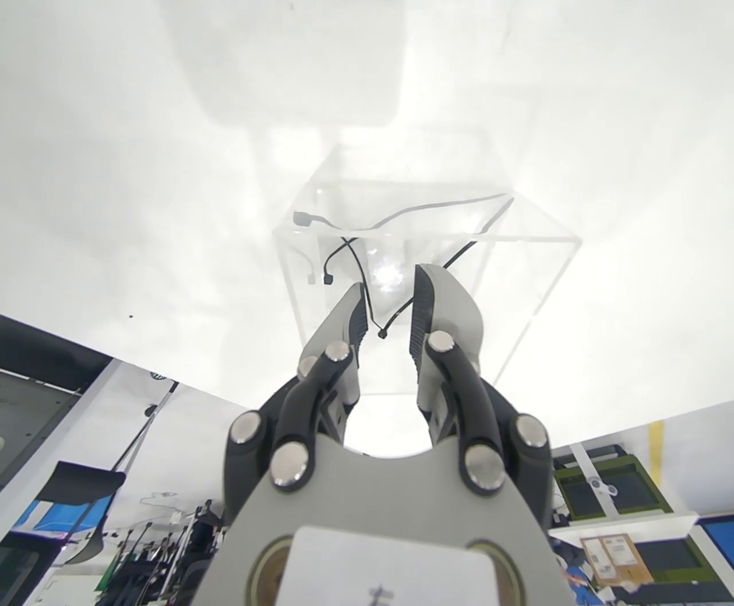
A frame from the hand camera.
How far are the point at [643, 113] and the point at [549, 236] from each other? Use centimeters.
About 5.3 cm.
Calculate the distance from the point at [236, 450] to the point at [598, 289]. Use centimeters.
About 19.0 cm.
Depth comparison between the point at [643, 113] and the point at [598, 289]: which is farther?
The point at [598, 289].
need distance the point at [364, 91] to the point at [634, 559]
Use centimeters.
About 205.7 cm.
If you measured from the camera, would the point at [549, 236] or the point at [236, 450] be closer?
The point at [236, 450].
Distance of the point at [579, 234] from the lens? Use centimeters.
About 12.8 cm.
